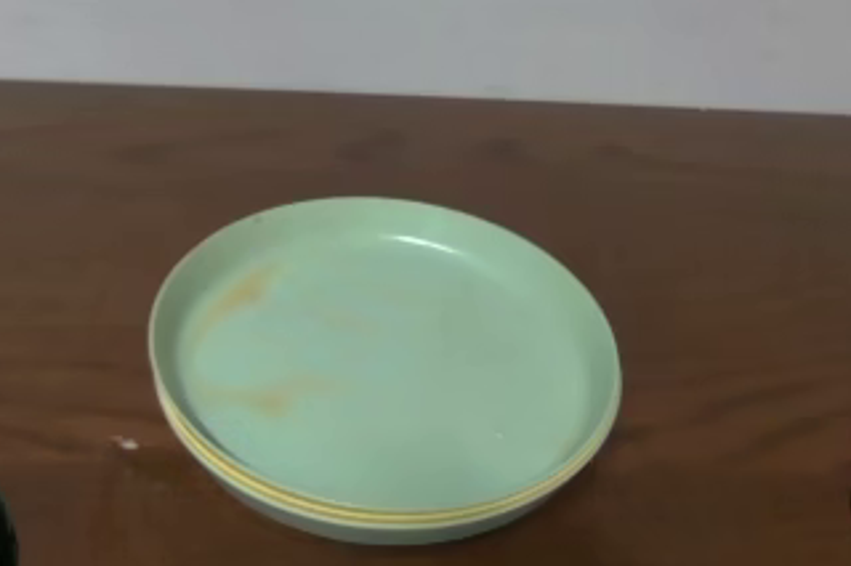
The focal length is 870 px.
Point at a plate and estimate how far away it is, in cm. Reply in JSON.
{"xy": [381, 346], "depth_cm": 36.0}
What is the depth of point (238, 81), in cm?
59.6
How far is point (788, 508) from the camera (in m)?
0.31
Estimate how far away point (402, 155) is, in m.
0.52
